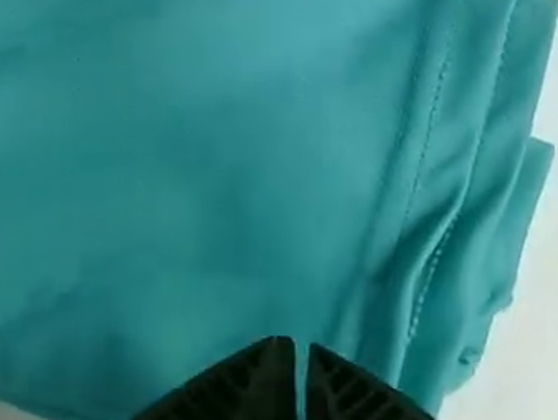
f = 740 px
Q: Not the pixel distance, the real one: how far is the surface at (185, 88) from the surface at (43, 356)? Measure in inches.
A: 3.0 inches
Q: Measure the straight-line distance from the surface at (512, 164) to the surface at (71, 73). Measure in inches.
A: 4.7 inches
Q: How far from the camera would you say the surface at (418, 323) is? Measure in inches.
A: 7.3 inches
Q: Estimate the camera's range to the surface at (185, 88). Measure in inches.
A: 7.9 inches
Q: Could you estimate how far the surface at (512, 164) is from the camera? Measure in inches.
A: 7.6 inches
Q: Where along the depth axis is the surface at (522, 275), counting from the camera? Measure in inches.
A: 7.8 inches
